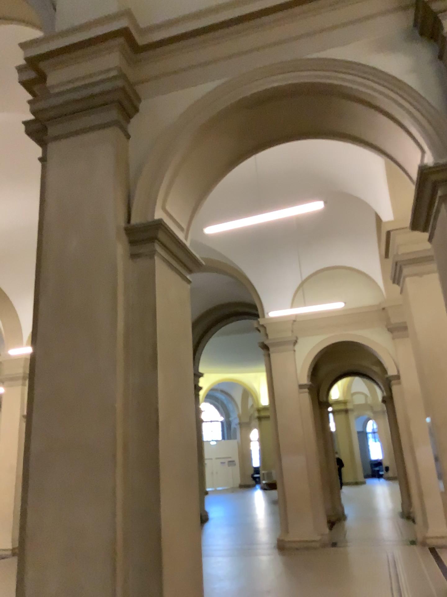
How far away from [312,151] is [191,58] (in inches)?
45.2

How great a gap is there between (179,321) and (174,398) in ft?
1.73

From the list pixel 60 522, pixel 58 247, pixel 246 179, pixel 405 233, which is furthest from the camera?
pixel 246 179

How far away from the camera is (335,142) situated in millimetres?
3699

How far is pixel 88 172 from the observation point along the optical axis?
3.30 metres

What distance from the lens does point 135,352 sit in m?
3.01

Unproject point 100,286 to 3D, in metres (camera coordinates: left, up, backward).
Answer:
(0.75, 0.03, -3.00)

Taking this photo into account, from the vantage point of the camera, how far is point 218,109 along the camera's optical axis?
11.0 feet

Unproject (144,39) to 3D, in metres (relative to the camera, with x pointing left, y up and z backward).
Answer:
(0.56, 1.82, -3.52)

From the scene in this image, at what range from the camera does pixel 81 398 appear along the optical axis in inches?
111

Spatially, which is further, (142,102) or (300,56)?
(142,102)

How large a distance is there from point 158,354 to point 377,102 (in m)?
2.08

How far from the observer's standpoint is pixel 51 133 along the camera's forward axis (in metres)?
3.50

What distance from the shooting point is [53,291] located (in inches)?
122

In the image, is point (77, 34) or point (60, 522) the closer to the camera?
point (60, 522)

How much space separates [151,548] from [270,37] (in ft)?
10.9

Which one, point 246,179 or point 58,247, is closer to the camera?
point 58,247

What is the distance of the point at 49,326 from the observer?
3035mm

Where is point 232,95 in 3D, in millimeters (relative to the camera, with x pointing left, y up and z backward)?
(-71, 1345, -3342)

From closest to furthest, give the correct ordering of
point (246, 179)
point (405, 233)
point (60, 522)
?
point (60, 522)
point (405, 233)
point (246, 179)

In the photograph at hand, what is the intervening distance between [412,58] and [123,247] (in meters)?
2.19

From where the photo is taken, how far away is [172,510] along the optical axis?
2.83 metres

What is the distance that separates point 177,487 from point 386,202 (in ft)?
7.74
